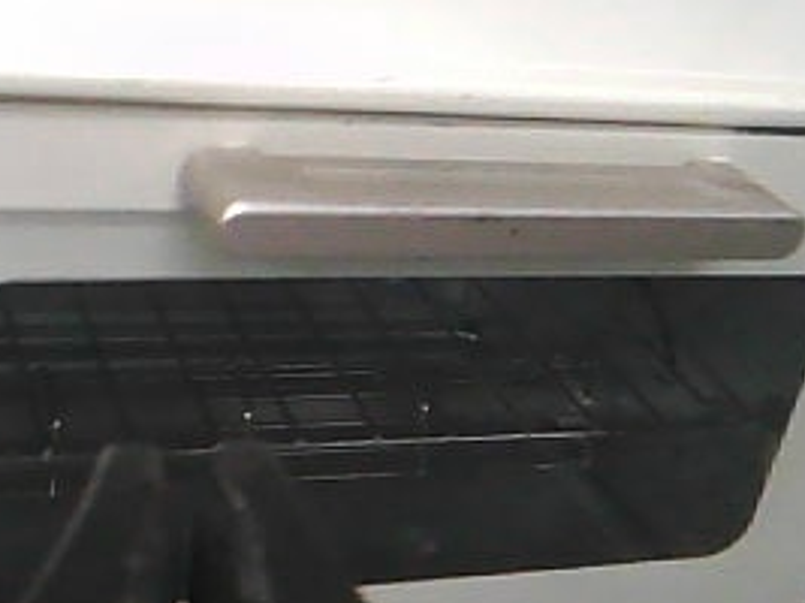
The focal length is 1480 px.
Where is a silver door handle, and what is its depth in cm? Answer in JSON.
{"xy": [269, 206], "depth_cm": 28.7}
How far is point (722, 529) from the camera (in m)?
0.40
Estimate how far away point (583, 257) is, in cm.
33.4
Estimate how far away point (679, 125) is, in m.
0.33
